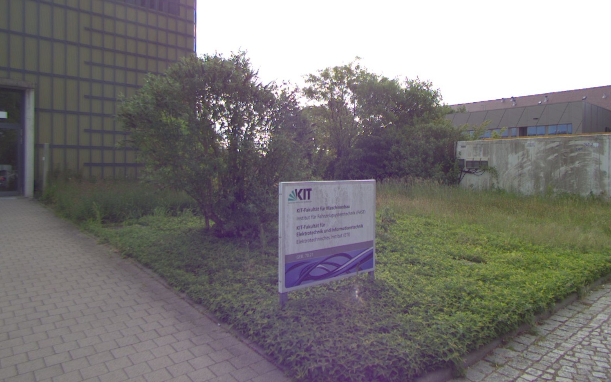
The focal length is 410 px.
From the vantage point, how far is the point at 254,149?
6481 millimetres

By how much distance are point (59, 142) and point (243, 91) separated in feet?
35.7

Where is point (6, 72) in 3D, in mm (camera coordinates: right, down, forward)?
(-9679, -3686, 12966)

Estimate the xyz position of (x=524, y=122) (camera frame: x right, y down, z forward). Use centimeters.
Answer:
(3125, -937, 5743)

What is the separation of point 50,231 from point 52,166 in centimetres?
761

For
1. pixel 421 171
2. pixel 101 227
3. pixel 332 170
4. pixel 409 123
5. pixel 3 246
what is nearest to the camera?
pixel 3 246

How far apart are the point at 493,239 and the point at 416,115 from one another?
1535 cm

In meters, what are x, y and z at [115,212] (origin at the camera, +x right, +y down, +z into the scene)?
(-3.92, 0.42, 8.40)

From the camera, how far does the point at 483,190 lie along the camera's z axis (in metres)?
14.9

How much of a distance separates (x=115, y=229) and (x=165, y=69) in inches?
114

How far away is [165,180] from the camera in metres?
5.95

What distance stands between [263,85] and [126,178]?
9.54 meters

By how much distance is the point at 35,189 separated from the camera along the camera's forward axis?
43.3 ft

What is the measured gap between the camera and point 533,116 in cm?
5638

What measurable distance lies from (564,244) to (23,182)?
1529 cm

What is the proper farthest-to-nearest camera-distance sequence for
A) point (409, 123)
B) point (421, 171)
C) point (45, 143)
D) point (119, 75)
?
point (409, 123) > point (421, 171) > point (119, 75) > point (45, 143)

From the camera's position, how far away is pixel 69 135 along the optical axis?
1424cm

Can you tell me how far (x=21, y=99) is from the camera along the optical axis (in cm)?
1334

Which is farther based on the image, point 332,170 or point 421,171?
point 332,170

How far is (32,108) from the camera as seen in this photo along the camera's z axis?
13.2m

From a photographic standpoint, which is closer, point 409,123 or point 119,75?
point 119,75

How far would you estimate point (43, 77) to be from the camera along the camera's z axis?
44.8 feet

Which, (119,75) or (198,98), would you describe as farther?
(119,75)
